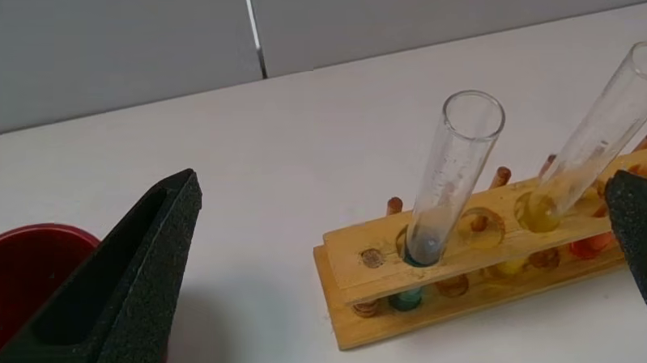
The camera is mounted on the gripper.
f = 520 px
what's the real distance the surface at (564, 187) to the surface at (158, 9)
Measure in cm. Leave out the unit.
27.2
Estimate depth: the surface at (138, 13). Measure in cm. Leave out the unit.
34.7
Camera-wise, the surface at (564, 187) or the surface at (309, 301), which is closer?
surface at (564, 187)
Relative to the camera, is the surface at (614, 266) nearer than the surface at (373, 124)? Reply YES or NO.
YES
Find the distance between the surface at (158, 9) and the camera. Measure in cm. Leave out the unit.
34.8
How far away from the viewer does the surface at (371, 7) sit? Measure in cm. Leave out the unit.
38.8
how far away is the surface at (371, 7) from the surface at (309, 301)
Measure in cm. Leave out the unit.
21.8
